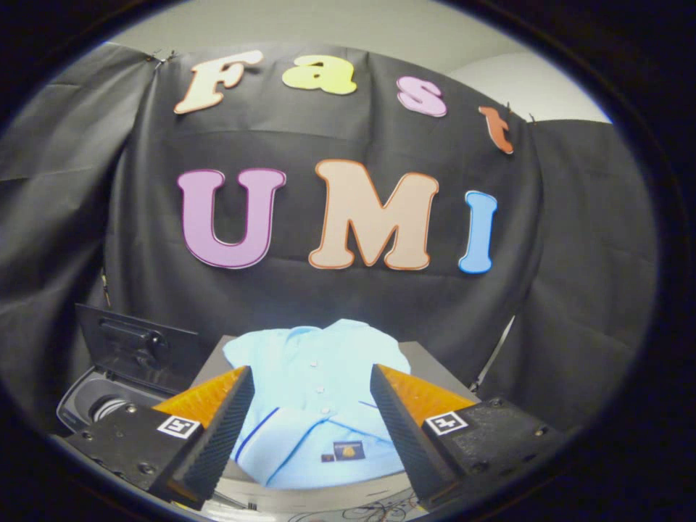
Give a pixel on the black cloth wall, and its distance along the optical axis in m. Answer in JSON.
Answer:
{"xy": [312, 304], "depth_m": 0.622}

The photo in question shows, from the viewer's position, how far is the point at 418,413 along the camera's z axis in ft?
0.265

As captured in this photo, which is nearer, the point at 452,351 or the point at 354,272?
the point at 354,272

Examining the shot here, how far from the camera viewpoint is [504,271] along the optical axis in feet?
2.350

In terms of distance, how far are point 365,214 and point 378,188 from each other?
0.286 feet

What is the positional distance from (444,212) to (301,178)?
40.5 cm

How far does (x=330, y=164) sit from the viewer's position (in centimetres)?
53.7

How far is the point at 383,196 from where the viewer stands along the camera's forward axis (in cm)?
58.8

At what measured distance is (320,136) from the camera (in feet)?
1.763

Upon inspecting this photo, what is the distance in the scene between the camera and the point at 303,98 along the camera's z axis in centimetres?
51.1

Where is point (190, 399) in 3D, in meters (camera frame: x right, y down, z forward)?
(-0.073, 0.077, 0.076)

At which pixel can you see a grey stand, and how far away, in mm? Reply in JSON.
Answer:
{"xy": [428, 362], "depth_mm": 347}

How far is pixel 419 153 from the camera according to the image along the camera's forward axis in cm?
59.8

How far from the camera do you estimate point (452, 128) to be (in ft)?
2.008

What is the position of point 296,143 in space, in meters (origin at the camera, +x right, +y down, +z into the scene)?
(-0.122, -0.348, 0.528)

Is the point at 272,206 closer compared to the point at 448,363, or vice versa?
the point at 272,206

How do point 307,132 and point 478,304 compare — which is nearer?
point 307,132

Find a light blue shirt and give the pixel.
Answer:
(315, 395)

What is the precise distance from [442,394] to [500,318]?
886 mm

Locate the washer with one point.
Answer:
(98, 407)

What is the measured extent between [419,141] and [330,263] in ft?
1.588
